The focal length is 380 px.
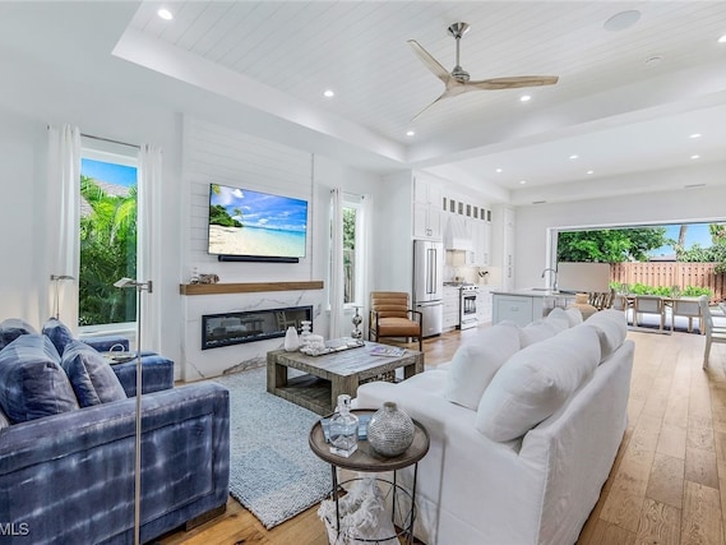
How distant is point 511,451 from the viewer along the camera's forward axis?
55.7 inches

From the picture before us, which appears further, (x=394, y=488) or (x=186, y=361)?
(x=186, y=361)

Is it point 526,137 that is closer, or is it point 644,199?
point 526,137

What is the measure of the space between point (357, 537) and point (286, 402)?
6.29 feet

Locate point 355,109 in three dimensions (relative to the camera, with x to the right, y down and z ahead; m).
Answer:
(-0.09, -1.91, 4.41)

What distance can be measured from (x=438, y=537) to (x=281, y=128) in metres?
4.07

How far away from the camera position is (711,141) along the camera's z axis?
549 centimetres

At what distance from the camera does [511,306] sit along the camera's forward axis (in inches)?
215

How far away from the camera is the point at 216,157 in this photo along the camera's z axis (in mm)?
4223

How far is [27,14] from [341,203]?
3778 millimetres

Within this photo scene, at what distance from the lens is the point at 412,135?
532cm

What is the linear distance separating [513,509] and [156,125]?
4.27 meters

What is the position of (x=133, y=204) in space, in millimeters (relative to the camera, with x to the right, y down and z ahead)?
(-2322, -682, 3720)

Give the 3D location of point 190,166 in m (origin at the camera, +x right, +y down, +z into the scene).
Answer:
(-1.87, -1.15, 4.01)

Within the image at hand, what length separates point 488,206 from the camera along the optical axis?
29.4 feet

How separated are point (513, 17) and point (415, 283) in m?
4.06

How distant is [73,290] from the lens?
3138mm

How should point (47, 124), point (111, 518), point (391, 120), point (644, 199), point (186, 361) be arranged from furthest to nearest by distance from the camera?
1. point (644, 199)
2. point (391, 120)
3. point (186, 361)
4. point (47, 124)
5. point (111, 518)

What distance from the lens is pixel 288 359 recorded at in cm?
332

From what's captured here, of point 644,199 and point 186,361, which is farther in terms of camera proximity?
point 644,199

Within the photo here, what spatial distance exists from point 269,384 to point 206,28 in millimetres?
3055

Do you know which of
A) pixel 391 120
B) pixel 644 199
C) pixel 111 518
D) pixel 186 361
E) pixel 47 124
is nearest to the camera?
pixel 111 518

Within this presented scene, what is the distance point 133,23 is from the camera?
2843mm
